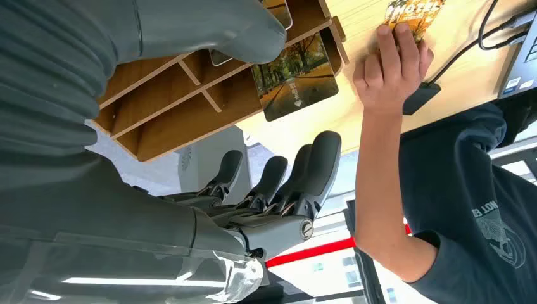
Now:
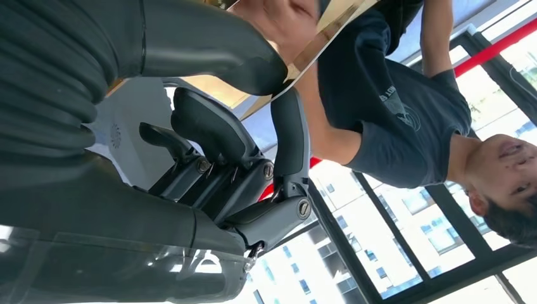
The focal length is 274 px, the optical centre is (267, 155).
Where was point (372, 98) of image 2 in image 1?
[463, 209]
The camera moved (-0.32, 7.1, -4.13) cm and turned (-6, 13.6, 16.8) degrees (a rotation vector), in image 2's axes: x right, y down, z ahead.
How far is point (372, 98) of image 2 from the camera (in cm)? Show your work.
Same point in image 1: (463, 209)
Lens distortion: small
With the camera's turn undone = (463, 209) rotated by (6, -13.6, -16.8) degrees = (380, 133)
Parallax in y = 133 - 98 = 35 px
Pixels from centre = 133 - 155 = -22 px
Depth = (focal length × move down - pixels from centre × move ahead) / parallax = (274 × 7.1 - (-22) × (-4.13)) / 35 = (1945.4 - 90.86) / 35 = 1854.54 / 35 = 53.0 cm
